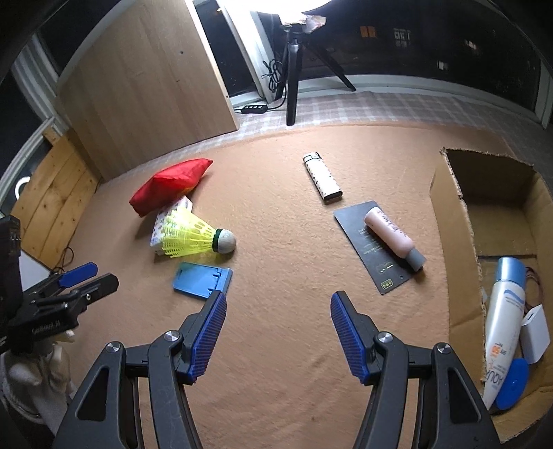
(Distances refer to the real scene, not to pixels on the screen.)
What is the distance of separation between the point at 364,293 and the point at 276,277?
0.09m

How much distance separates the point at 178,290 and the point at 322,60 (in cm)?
46.6

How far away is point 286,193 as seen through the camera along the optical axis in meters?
0.26

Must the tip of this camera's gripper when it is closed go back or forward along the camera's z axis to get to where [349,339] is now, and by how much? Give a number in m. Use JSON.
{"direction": "back", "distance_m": 0.049}

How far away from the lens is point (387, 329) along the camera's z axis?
151mm

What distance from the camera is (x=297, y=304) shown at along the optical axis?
7.36 inches

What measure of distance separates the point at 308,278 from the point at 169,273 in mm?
179

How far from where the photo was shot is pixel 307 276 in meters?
0.20

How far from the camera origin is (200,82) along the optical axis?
12.18 inches

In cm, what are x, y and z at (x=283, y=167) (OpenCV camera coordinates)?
(0.9, -9.9, 28.3)

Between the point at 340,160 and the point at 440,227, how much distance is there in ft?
0.50

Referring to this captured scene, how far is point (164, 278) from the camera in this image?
25.1cm

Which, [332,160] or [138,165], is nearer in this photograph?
[332,160]

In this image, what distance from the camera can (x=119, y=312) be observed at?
24.9 cm

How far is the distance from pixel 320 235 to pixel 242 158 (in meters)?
0.19

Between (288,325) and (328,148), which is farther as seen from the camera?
(328,148)

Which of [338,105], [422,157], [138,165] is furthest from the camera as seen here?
[138,165]

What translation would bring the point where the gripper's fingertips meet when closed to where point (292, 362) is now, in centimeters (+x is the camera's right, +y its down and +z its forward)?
(1.2, 6.9, 3.3)

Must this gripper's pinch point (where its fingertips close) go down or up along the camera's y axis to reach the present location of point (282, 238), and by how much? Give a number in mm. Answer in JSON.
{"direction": "up", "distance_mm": 37}

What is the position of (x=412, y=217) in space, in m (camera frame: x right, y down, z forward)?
(0.142, -0.023, 0.191)

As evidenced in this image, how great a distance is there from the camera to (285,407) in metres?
0.14

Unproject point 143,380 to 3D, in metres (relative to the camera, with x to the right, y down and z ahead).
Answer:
(-0.166, 0.176, 0.184)

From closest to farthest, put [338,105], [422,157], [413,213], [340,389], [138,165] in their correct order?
1. [340,389]
2. [413,213]
3. [422,157]
4. [338,105]
5. [138,165]

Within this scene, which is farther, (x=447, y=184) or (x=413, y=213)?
(x=413, y=213)

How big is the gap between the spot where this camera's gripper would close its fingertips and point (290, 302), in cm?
6.5

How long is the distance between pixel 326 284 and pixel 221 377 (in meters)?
0.14

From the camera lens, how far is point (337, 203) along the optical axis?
228 mm
